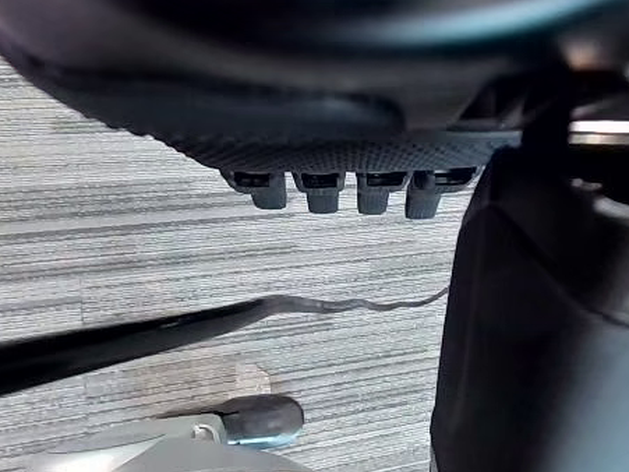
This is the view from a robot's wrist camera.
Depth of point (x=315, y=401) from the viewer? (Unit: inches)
around 22.9 inches
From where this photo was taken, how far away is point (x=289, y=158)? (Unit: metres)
around 0.066 metres
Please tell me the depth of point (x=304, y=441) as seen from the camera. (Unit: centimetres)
around 56.7 centimetres
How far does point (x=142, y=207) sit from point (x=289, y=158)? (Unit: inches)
around 23.7 inches
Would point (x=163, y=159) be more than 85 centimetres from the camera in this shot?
no
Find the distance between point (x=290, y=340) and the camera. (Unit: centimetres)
around 59.9 centimetres
